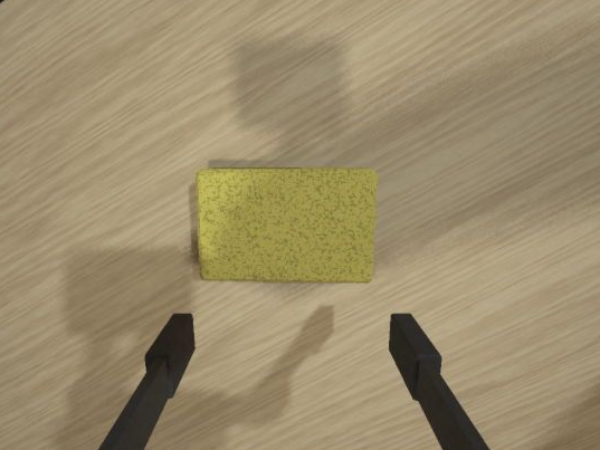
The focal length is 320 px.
**What's the distance to the sponge @ (286,223) from the camera position? Roughly is fine. Say it as you would aloud.**
Seven inches.

**What depth does the camera see pixel (130,251) at? Roughly is fine. Say it as you would aloud.**
Eight inches.

**What distance is pixel (112,72) from the camera at? Roughly is fine. Say it as you would aloud.**
Seven inches.

